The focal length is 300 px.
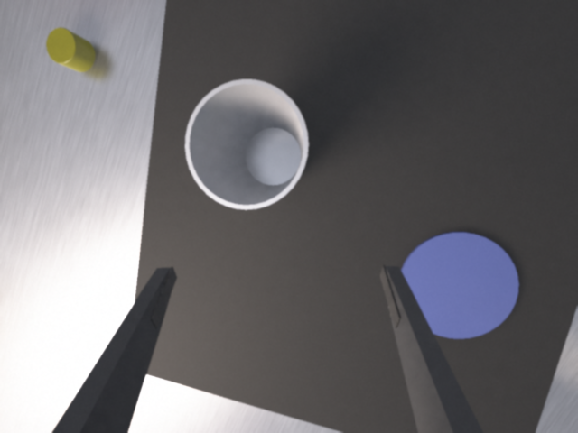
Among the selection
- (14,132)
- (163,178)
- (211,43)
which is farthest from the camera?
(14,132)

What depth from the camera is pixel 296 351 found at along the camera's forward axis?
316mm

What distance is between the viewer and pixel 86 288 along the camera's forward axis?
35.0 centimetres

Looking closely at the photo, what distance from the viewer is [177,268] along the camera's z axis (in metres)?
0.327

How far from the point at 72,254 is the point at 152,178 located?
138 millimetres

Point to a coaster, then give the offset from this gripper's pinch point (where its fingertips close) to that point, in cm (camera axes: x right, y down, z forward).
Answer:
[461,283], offset (16.6, 3.3, 11.9)

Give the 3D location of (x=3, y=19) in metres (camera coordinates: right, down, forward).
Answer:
(-0.313, -0.216, 0.328)

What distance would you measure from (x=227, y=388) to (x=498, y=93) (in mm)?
396

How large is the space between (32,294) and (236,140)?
323 mm

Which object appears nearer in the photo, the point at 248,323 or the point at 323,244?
the point at 323,244

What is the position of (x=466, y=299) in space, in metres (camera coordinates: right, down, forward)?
(0.165, 0.077, 0.278)

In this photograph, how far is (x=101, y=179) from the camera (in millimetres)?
330

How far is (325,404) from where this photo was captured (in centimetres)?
31.7

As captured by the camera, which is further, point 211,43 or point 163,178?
point 163,178

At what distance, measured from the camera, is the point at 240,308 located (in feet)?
1.051

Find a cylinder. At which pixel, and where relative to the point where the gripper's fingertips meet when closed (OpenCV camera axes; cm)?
(69,50), offset (-20.8, -19.2, 13.4)

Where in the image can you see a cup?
[247,144]

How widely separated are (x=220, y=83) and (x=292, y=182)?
16.0 centimetres

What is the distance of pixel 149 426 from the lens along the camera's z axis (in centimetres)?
35.7

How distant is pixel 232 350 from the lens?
0.328m
